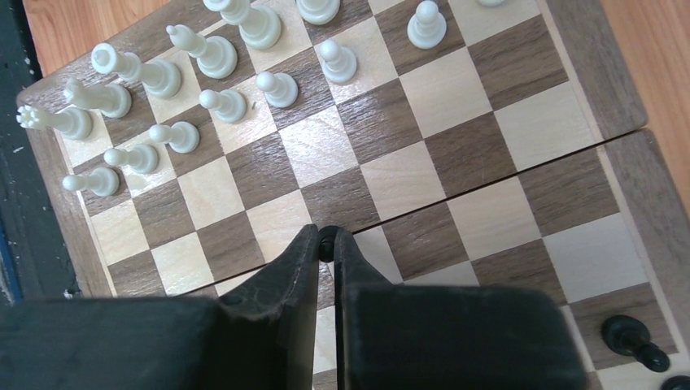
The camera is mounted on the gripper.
Which would the camera see as farther away: the surface at (430, 114) or the surface at (127, 172)? Return JSON.
Answer:
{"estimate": "surface at (127, 172)"}
Which would the camera see as farther away: the surface at (438, 178) or the surface at (158, 208)? Return JSON.
Answer:
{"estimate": "surface at (158, 208)"}
Which would the camera see as farther away: the surface at (127, 164) or the surface at (617, 262)? Return JSON.
Answer:
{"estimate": "surface at (127, 164)"}
Please report the distance between the lens and the surface at (488, 264). (Unit: meters) Return JSON.
Answer:
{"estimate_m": 0.150}
How far do you reckon the surface at (617, 262) is from the surface at (127, 172)? (Unit: meters) Return JSON.
Answer:
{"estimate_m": 0.236}
